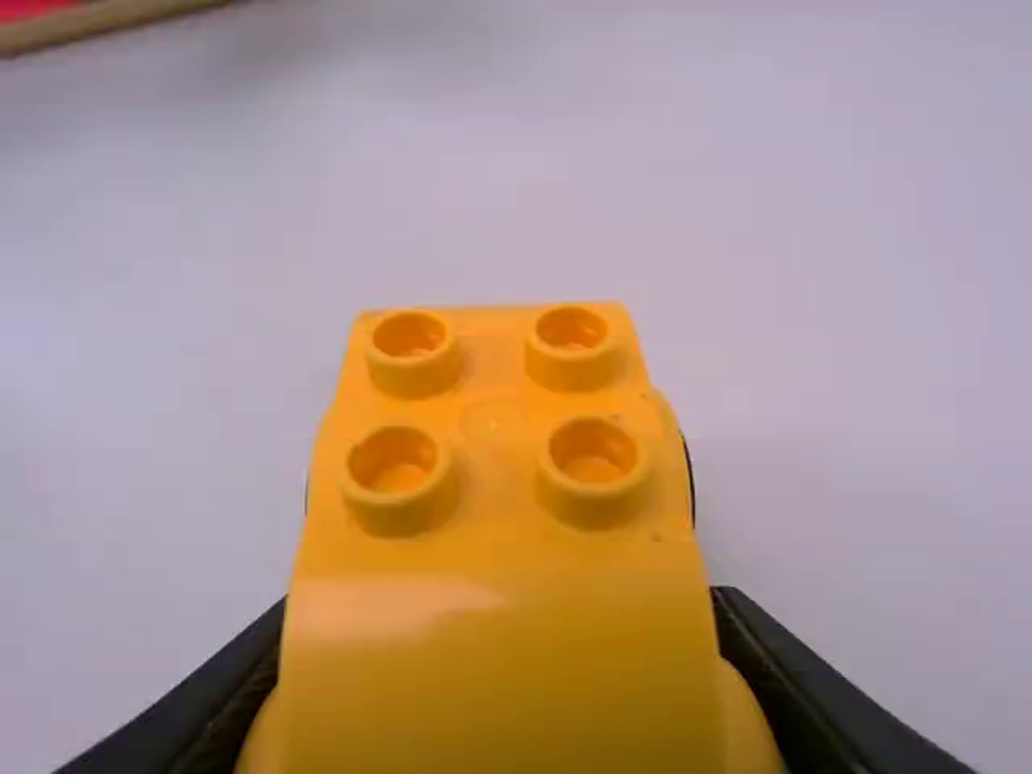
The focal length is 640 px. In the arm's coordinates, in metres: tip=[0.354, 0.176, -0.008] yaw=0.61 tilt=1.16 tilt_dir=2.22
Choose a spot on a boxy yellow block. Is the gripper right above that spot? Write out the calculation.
Boxy yellow block: pixel (500, 611)
Spot straight below the gripper: (522, 626)
Gap right in the picture ≈ 0.003 m
Gap up in the picture ≈ -0.017 m (as if seen from straight overhead; perspective puts the point's pixel above the landing spot)
Picture right, in the arm's axes = (cos(yaw), sin(yaw)) = (cos(0.61), sin(0.61)) = (0.820, 0.573)
Picture up, in the arm's axes = (-sin(yaw), cos(yaw)) = (-0.573, 0.820)
Move = gap right × picture right + gap up × picture up = 0.003 × (0.820, 0.573) + (-0.017) × (-0.573, 0.820) = (0.012, -0.012) m
New position = tip + move = (0.354, 0.176) + (0.012, -0.012) = (0.366, 0.164) m
Length of the move = √(0.012² + (-0.012)²) = 0.017 m
Lined up (within 0.02 m)? 0.017 < 0.02, so yes
